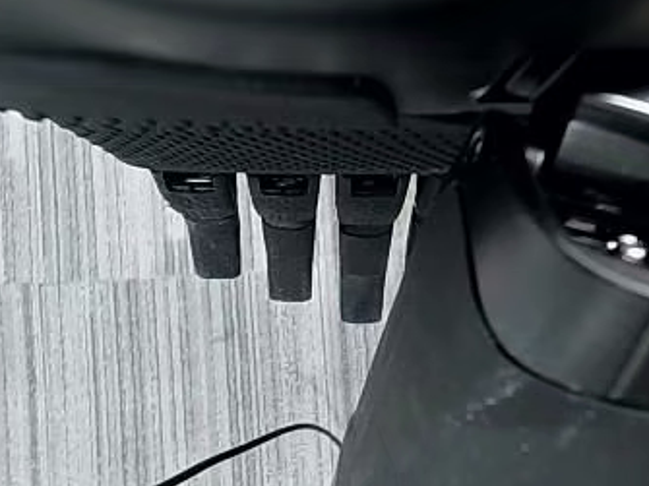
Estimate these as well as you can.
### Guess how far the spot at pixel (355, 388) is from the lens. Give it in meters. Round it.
around 0.68 meters

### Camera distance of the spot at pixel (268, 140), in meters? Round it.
around 0.08 meters

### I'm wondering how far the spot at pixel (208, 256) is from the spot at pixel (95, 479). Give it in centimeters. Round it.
around 62 centimeters

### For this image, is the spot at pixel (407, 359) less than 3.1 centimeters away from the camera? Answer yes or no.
no

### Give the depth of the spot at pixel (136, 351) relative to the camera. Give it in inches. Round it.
around 27 inches

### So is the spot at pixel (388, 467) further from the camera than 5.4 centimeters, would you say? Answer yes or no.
yes

